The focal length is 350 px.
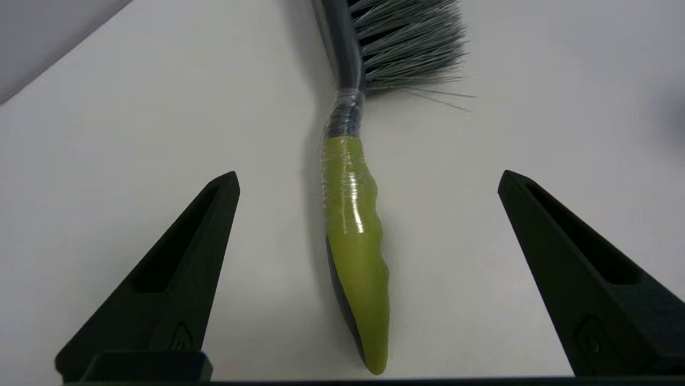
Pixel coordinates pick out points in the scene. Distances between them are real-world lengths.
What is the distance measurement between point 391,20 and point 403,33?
0.011 metres

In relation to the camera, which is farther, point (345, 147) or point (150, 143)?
point (150, 143)

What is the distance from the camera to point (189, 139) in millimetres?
225

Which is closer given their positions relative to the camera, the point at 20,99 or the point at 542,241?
the point at 542,241

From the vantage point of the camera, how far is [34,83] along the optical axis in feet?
0.788

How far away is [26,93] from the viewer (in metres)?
0.238

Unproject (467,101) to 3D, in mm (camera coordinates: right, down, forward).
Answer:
(78, -63, 225)

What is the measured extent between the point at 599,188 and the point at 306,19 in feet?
0.730

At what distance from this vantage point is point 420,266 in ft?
0.650

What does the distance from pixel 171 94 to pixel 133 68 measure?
0.124ft

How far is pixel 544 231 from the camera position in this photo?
0.310ft

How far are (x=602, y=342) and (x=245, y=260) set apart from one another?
173 millimetres

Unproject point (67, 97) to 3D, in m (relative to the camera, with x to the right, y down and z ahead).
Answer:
(-0.194, -0.069, 0.236)

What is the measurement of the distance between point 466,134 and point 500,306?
105 millimetres

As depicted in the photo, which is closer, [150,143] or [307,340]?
[307,340]

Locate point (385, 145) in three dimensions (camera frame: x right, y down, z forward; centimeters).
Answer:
(2.4, -3.3, 21.9)

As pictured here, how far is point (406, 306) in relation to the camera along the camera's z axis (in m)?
0.192

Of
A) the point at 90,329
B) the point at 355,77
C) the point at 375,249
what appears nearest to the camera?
the point at 90,329

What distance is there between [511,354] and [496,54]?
0.188m

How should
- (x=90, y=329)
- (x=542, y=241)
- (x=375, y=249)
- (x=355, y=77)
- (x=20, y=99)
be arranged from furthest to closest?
(x=20, y=99) > (x=355, y=77) > (x=375, y=249) > (x=542, y=241) > (x=90, y=329)

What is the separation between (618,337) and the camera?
0.069 meters

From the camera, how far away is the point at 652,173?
20.6 centimetres

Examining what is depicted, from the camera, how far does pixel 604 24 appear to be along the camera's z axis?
23.5cm
